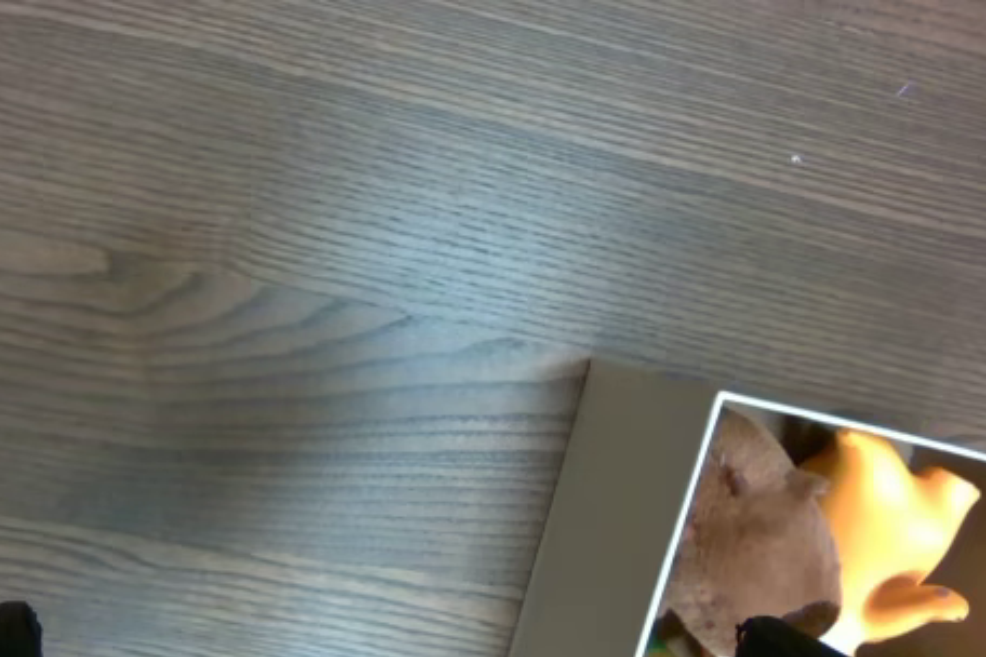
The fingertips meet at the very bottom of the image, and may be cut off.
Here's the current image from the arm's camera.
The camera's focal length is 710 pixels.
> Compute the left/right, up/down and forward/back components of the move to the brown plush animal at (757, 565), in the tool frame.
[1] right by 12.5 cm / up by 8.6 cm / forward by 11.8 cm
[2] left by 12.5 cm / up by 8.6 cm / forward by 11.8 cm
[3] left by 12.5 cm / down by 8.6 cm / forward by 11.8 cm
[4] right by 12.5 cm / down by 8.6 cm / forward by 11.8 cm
4
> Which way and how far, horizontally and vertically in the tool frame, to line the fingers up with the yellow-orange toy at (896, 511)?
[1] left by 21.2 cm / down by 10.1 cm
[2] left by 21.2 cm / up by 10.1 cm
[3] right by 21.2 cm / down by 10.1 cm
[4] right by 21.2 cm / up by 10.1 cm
3
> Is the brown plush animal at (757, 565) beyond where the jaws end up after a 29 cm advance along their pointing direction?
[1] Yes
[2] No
2
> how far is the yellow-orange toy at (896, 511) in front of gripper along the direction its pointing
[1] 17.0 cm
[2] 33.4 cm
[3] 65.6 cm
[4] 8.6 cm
1
